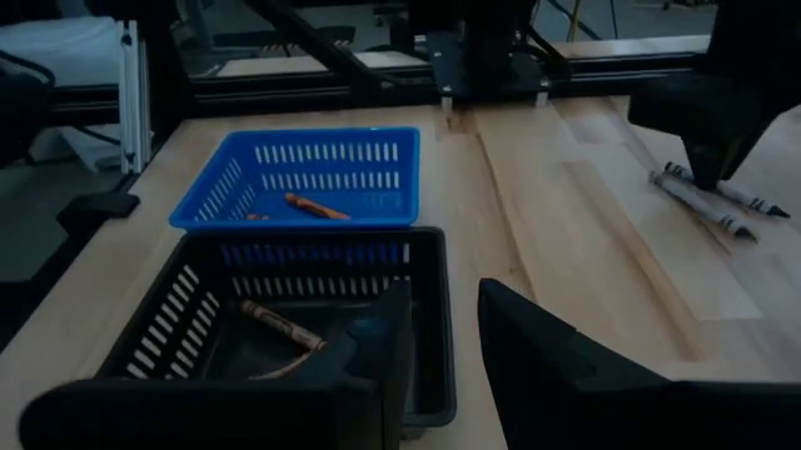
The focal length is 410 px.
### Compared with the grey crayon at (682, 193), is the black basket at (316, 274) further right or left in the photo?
left

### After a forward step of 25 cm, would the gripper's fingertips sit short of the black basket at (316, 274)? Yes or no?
no

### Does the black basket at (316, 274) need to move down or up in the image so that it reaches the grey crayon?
up

